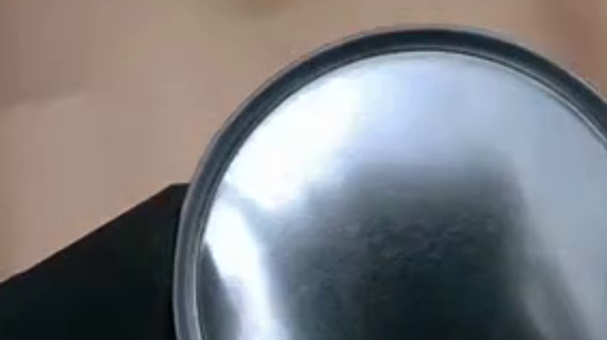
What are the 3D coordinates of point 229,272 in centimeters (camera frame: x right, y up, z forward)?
(-0.9, -1.2, 8.9)

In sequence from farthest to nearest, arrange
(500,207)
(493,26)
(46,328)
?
(493,26) > (500,207) > (46,328)

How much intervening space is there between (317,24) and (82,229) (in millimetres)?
134

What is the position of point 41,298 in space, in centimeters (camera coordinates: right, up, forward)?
(-2.5, -1.2, 7.2)

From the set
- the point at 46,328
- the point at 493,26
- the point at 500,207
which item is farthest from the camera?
the point at 493,26

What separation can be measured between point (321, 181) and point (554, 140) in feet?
0.098

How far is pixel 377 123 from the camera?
0.089 m

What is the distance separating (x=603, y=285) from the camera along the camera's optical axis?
0.084 m

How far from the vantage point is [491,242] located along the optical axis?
8.6cm

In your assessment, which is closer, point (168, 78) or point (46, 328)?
point (46, 328)

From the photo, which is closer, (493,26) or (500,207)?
(500,207)

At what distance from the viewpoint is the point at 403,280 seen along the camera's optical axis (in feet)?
0.285

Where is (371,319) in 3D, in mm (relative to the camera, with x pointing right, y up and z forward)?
(8, -18, 87)

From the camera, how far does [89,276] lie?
7.7 cm

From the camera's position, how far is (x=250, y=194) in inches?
3.54

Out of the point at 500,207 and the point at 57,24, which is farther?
the point at 57,24

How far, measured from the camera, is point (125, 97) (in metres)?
0.313

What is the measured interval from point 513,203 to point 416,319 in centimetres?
1.9

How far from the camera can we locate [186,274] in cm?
8.9

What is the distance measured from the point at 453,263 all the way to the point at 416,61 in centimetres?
2.6

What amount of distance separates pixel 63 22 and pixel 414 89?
0.264 m

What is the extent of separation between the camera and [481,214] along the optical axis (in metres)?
0.087
